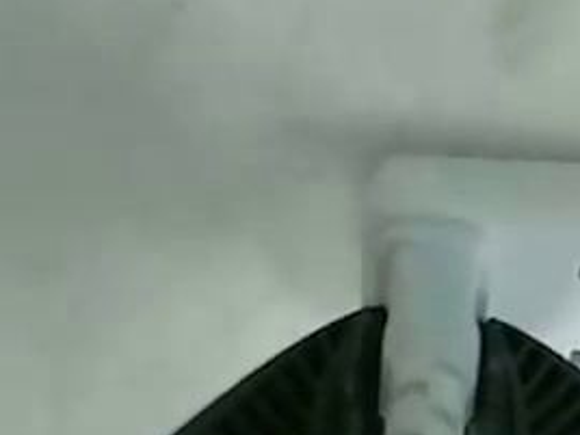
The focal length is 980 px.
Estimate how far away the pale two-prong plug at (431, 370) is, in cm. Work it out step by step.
Real size ≈ 1.2 cm
Edges: (381, 370), (476, 371)
Apparent size = √((476 - 381)² + (371 - 370)²) = 95 px
Distance = focal length × real size / apparent size = 980 × 1.2 / 95 = 12.4 cm
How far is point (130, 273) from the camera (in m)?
0.154
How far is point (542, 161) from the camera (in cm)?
14.8
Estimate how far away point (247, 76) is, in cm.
14.1
